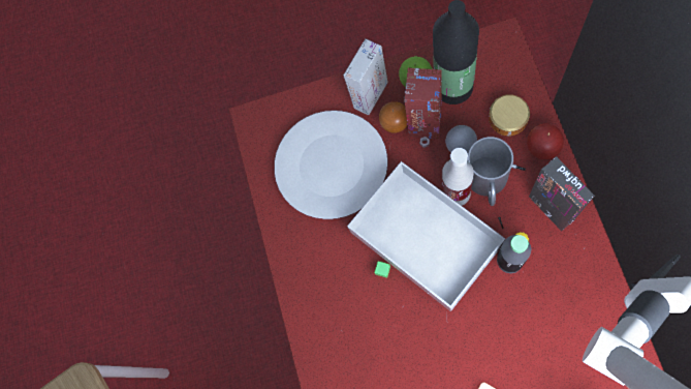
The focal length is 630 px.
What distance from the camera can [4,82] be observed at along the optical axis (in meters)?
2.382

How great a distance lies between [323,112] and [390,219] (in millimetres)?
289

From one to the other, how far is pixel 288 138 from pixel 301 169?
0.076m

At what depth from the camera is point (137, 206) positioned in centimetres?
216.5

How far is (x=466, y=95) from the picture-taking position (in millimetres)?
1374

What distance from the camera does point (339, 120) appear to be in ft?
4.640

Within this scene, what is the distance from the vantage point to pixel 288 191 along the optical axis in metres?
1.382

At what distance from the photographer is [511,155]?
48.33 inches

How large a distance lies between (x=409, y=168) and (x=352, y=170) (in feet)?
0.457

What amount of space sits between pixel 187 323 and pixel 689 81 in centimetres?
156.6

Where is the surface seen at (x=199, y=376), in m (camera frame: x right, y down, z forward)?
(-0.449, 0.560, 1.970)

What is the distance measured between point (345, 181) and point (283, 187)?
0.135 meters

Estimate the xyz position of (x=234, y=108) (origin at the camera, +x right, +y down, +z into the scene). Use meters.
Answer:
(-0.253, -0.198, 1.475)

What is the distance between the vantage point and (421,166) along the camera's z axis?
1.369 m

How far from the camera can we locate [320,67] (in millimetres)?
2215

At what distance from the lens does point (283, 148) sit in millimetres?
1412

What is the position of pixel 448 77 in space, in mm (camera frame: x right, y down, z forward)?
(210, -239, 1279)
